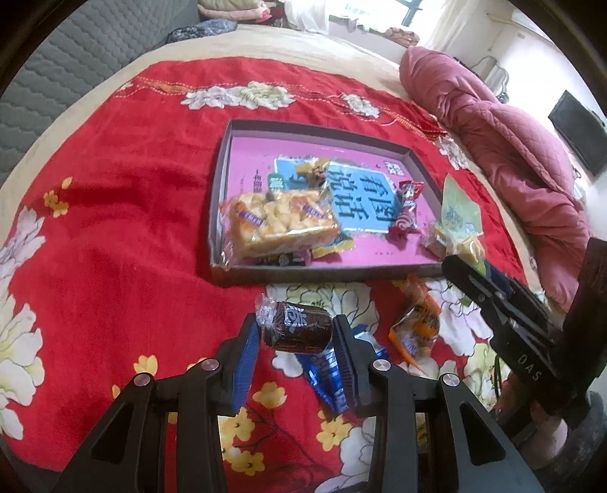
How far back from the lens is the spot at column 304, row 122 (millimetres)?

Around 342 mm

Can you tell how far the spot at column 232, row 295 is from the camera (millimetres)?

Around 175 mm

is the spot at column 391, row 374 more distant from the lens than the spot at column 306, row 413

Nope

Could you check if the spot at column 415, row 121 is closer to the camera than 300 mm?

Nope

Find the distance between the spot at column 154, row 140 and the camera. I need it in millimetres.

Around 242 mm

